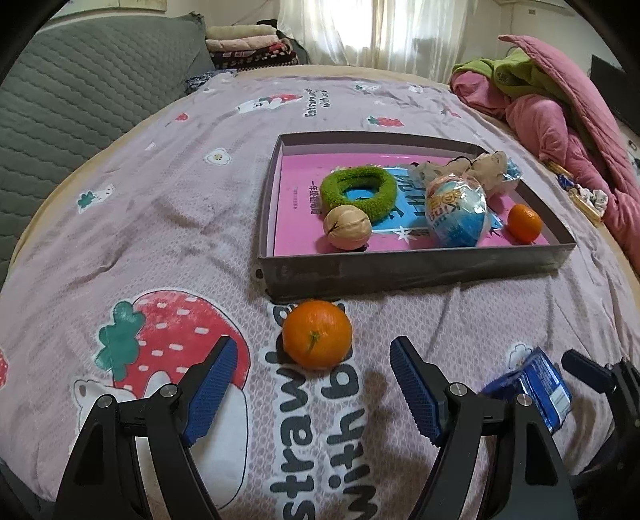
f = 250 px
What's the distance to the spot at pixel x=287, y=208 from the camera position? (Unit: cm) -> Approximately 21.6 cm.
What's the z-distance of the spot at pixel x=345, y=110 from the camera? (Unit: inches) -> Approximately 16.7 in.
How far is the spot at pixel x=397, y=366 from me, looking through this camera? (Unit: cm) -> Approximately 10.7 cm.
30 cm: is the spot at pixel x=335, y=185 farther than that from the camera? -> Nope.
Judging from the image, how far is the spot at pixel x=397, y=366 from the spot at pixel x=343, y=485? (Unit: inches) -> Approximately 2.7 in.
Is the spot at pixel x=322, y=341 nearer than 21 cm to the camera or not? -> Yep.
